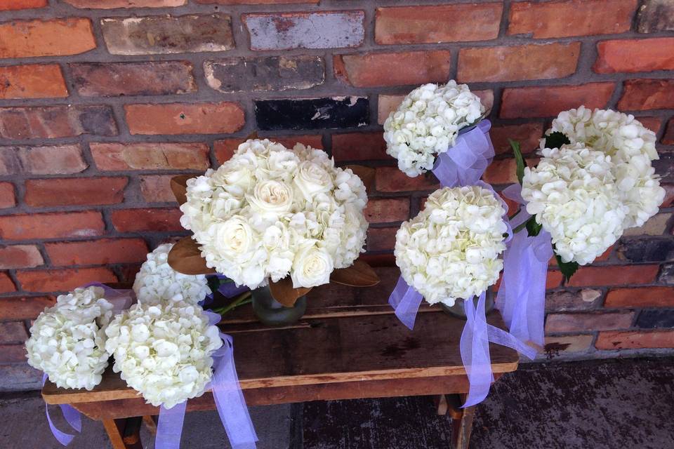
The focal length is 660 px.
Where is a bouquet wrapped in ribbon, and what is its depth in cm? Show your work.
Location: (440, 133)
Edge pixels: (394, 111), (491, 160)
Apparent span = √((491 − 394)² + (160 − 111)²) = 109 px
True span ≈ 16.3 cm
Distance = focal length × true span / apparent span = 660 × 16.3 / 109 = 98.7 cm
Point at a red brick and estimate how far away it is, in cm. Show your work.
Location: (133, 78)
Edge pixels: (71, 78), (193, 78)
Apparent span = 193 − 71 = 122 px
True span ≈ 20.2 cm
Distance = focal length × true span / apparent span = 660 × 20.2 / 122 = 109.3 cm
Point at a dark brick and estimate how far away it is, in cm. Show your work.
Location: (168, 34)
Edge pixels: (103, 36), (231, 33)
Apparent span = √((231 − 103)² + (36 − 33)²) = 128 px
True span ≈ 20.5 cm
Distance = focal length × true span / apparent span = 660 × 20.5 / 128 = 105.7 cm
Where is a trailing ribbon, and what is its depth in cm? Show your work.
Location: (524, 278)
Edge pixels: (517, 184), (526, 340)
Apparent span = √((526 − 517)² + (340 − 184)²) = 156 px
True span ≈ 25.0 cm
Distance = focal length × true span / apparent span = 660 × 25.0 / 156 = 105.8 cm
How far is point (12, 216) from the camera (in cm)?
121.3
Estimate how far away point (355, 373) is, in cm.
102.6
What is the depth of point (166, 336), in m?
0.931
